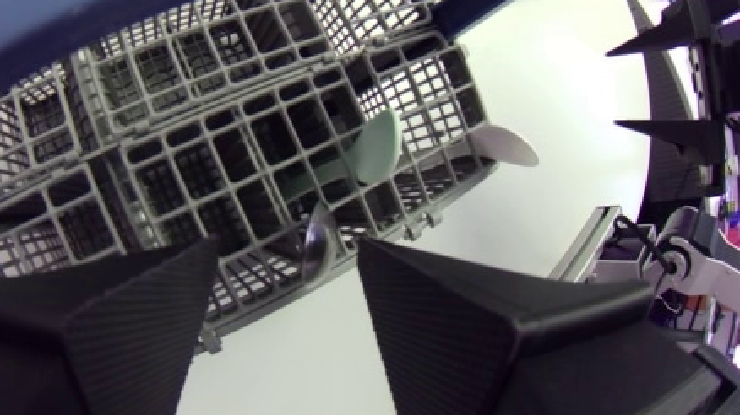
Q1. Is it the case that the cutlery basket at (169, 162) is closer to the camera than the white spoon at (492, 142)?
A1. yes

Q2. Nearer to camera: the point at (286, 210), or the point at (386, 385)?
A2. the point at (286, 210)

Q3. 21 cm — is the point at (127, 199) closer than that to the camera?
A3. yes

